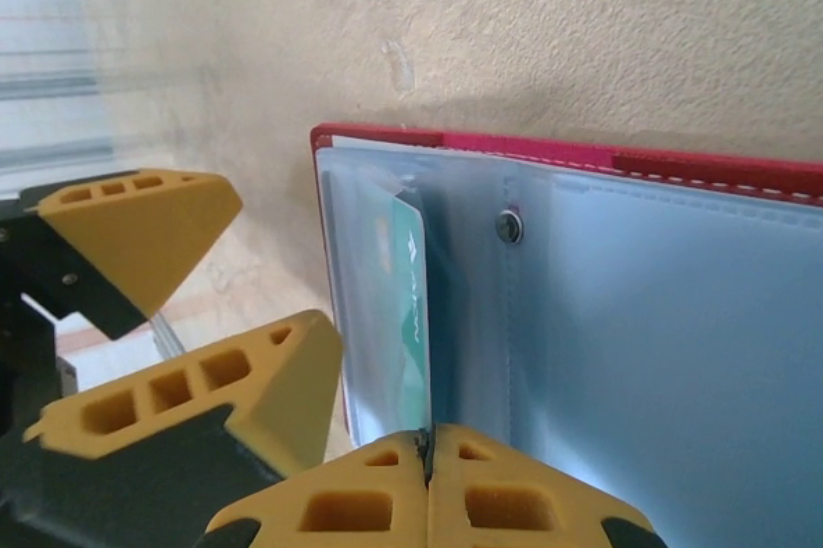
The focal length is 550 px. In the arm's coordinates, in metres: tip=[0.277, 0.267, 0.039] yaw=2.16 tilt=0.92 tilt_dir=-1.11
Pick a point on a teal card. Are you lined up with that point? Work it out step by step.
Teal card: pixel (410, 301)
Where the gripper would land if lowered vertically: (524, 406)
Gap right in the image ≈ -0.011 m
Gap up in the image ≈ 0.024 m
Image right, in the arm's axes = (cos(yaw), sin(yaw)) = (cos(2.16), sin(2.16)) = (-0.556, 0.831)
Image up, in the arm's axes = (-sin(yaw), cos(yaw)) = (-0.831, -0.556)
Move = gap right × image right + gap up × image up = -0.011 × (-0.556, 0.831) + 0.024 × (-0.831, -0.556) = (-0.014, -0.022) m
Goal = tip + move = (0.277, 0.267) + (-0.014, -0.022) = (0.263, 0.245) m
Length of the move = √((-0.014)² + (-0.022)²) = 0.026 m
Lined up (within 0.02 m)? 0.026 ≥ 0.02, so no
